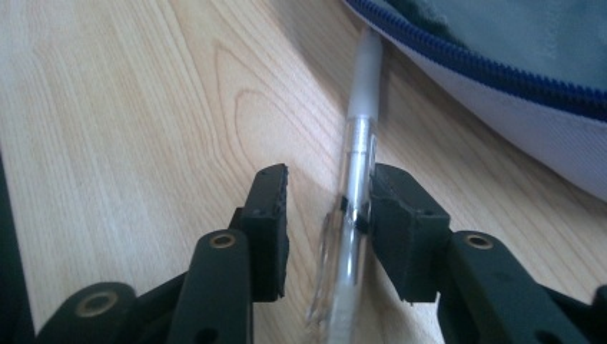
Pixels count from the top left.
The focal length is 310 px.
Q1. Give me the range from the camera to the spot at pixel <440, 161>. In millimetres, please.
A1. 118

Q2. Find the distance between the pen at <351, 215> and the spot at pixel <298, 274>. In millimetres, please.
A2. 29

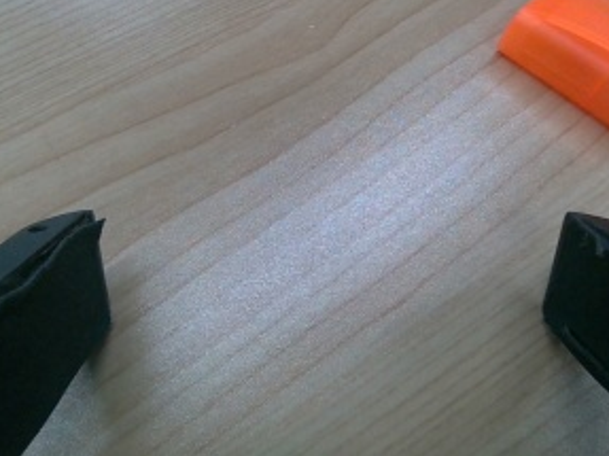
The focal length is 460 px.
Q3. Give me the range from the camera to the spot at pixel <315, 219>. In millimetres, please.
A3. 105

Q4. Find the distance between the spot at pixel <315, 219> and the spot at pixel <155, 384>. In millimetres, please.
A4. 48

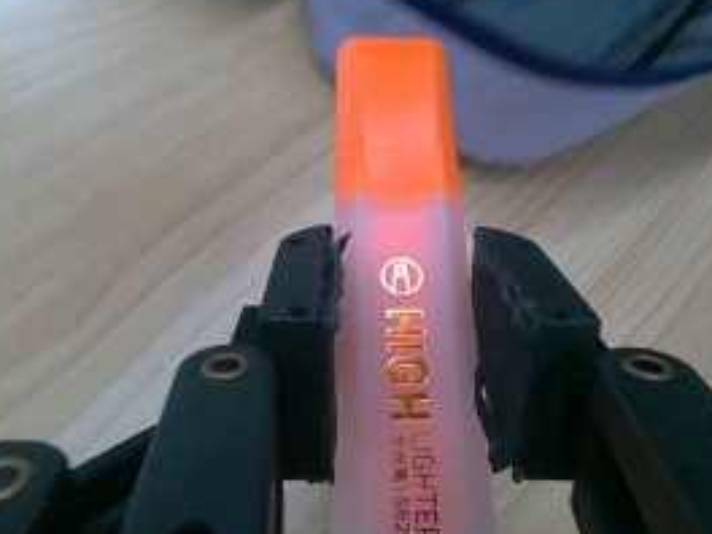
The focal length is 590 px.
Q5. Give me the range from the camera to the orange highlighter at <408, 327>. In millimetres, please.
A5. 95

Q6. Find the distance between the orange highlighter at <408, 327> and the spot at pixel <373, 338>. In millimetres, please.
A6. 6

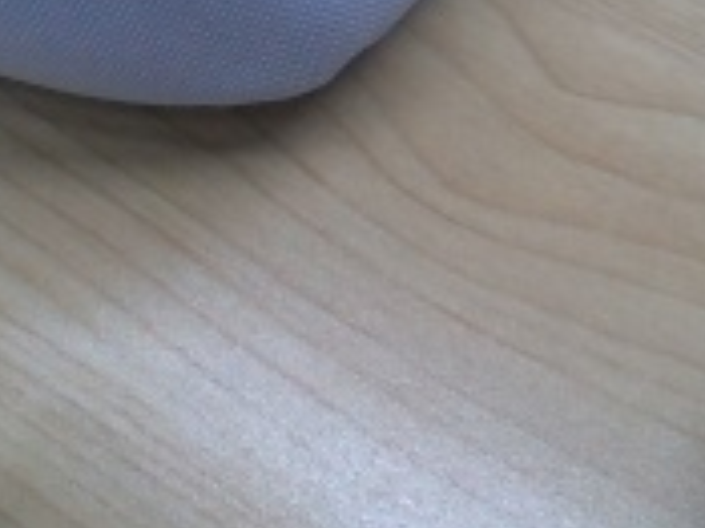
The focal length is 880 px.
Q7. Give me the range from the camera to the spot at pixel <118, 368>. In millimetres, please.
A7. 104

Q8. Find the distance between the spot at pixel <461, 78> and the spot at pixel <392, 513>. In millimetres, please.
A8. 65

